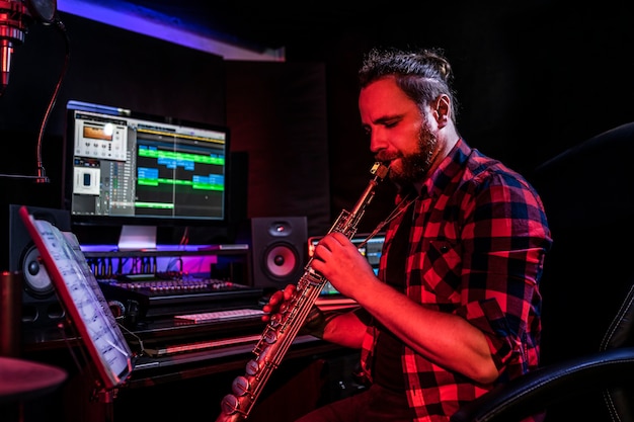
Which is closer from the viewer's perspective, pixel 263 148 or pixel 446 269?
pixel 446 269

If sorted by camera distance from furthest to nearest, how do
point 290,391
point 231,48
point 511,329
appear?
1. point 231,48
2. point 290,391
3. point 511,329

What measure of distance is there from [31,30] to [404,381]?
2.02 metres

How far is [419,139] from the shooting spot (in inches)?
61.2

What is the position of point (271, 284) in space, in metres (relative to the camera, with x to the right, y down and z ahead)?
(-0.20, 0.33, 2.40)

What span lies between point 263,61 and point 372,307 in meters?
2.03

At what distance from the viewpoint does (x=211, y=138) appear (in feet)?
8.07

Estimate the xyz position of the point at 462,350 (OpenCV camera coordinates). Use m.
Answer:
(0.32, 0.31, 1.20)

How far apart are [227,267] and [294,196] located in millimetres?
625

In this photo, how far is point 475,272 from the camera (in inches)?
49.3

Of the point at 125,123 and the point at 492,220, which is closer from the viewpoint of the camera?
the point at 492,220

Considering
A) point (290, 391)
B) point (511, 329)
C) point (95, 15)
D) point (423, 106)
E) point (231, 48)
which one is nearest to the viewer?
point (511, 329)

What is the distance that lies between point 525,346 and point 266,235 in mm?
1373

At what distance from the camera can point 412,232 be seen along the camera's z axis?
5.05 feet

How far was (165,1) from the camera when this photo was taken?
103 inches

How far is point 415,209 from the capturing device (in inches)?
62.8

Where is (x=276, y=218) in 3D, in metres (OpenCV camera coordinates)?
(-0.18, 0.03, 2.46)

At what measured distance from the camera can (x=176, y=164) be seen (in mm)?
2354

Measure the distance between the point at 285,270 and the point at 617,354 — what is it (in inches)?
60.0

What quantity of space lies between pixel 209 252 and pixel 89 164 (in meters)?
0.59

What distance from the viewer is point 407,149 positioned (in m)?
1.56

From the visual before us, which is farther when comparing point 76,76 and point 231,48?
point 231,48

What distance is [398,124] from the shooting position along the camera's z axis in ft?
5.13
